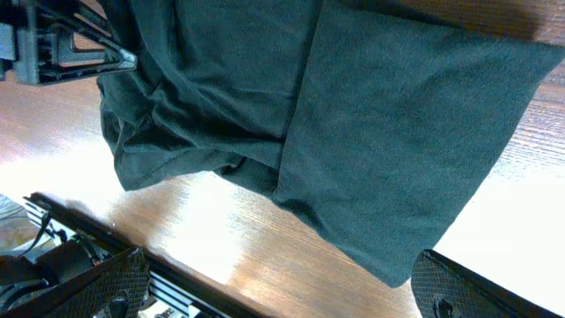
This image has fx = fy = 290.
To reach the garment at column 354, row 115, how far do I go left or right, up or down, forward or back? A rough figure will do.
=> 6 cm to the right / 1 cm up / 14 cm forward
